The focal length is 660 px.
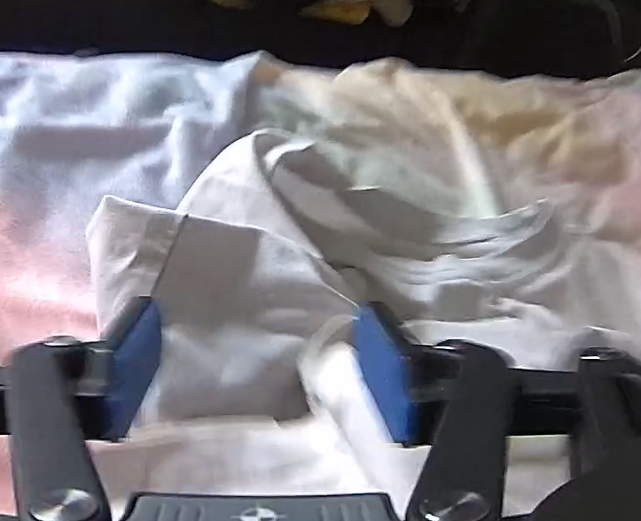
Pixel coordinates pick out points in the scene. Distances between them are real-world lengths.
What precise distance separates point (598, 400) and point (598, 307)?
30.6 cm

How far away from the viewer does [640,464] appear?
0.069 meters

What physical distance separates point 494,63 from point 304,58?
1.105 feet

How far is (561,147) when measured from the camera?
1.706 feet

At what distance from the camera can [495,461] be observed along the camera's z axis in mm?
76

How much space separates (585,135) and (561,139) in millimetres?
33

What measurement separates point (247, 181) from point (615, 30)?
1.122 m

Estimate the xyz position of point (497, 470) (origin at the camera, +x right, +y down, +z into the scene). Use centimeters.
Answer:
(2.1, 2.5, 7.4)

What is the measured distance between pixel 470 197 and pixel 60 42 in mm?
702

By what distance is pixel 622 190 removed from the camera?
514 millimetres

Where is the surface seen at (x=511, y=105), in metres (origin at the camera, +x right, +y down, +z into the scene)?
(0.159, -0.124, 0.525)

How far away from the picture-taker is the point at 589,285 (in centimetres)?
37.8

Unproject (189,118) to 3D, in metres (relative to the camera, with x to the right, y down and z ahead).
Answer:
(-0.072, -0.078, 0.357)

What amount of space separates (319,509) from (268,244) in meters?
0.171

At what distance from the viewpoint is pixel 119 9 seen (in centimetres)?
88.5

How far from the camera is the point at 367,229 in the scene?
0.334m

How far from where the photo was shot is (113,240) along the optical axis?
21.7 centimetres

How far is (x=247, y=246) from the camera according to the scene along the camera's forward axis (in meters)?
0.229
